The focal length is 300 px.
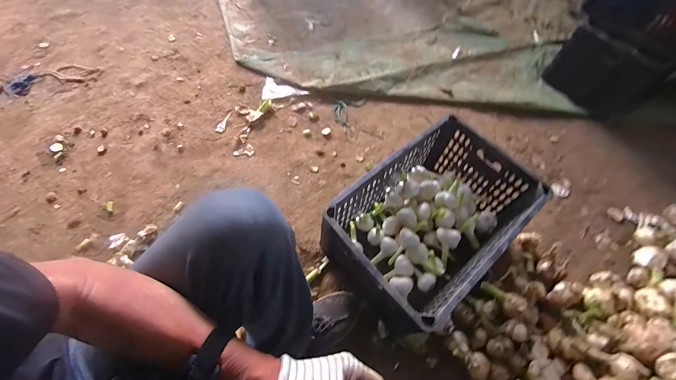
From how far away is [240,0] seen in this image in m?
1.422

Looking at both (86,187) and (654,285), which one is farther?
(86,187)

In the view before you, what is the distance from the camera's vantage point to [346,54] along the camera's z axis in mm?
1224

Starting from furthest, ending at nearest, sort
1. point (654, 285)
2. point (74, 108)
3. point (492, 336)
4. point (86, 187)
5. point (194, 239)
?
point (74, 108) → point (86, 187) → point (654, 285) → point (492, 336) → point (194, 239)

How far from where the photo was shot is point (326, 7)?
141.7cm

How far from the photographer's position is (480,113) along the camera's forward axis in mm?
1101

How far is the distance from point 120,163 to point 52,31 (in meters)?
0.825

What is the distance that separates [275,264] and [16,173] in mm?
1053

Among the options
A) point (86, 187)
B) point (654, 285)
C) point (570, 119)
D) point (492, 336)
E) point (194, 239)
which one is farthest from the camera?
point (570, 119)

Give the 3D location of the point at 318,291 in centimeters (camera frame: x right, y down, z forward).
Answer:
(-5.0, 25.8, 75.4)

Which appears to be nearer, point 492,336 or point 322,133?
point 492,336

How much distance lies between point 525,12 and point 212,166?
1.743 meters

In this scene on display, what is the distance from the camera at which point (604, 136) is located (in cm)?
109.3

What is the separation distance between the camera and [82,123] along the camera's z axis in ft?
3.275

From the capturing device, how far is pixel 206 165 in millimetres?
934

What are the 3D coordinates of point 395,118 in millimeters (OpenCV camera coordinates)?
(206, -256, 1057)

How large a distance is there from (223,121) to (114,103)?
15.99 inches

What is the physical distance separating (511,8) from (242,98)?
1.514m

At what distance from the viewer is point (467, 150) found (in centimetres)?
76.7

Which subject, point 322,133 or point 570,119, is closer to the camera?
point 322,133

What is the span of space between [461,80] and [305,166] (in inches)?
28.78

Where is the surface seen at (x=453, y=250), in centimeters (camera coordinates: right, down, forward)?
(31.7, 16.6, 80.7)

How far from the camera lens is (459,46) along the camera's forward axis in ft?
4.157
